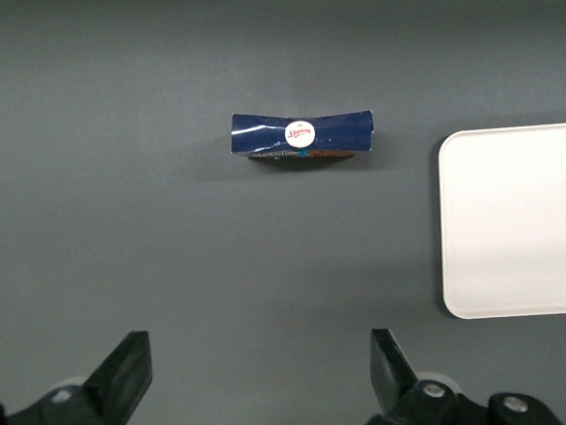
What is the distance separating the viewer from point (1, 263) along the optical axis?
493 mm

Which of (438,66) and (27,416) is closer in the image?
(27,416)

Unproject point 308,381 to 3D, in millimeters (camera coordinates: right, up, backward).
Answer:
(35, -228, -508)

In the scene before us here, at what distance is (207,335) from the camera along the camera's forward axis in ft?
1.66

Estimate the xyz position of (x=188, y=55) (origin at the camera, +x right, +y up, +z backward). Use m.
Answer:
(-0.111, 0.184, -0.440)

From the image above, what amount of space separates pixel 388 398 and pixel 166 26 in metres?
0.45

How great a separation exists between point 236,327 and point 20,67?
41.3cm

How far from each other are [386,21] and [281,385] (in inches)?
19.00

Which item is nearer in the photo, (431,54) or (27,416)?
(27,416)

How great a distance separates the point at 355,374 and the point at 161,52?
1.556ft

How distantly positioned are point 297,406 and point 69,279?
348mm

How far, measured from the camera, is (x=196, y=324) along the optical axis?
50.3 centimetres

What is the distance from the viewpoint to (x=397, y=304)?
0.49m

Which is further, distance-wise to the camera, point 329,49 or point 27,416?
point 329,49

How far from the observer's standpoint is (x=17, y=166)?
46.5cm

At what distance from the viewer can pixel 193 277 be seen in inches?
19.23

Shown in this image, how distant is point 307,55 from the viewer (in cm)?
44.5

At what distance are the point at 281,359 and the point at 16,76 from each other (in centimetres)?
48.2

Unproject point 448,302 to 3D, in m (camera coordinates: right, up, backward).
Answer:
(0.214, -0.117, -0.485)

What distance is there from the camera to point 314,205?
47.0cm

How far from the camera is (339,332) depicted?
49.6 cm
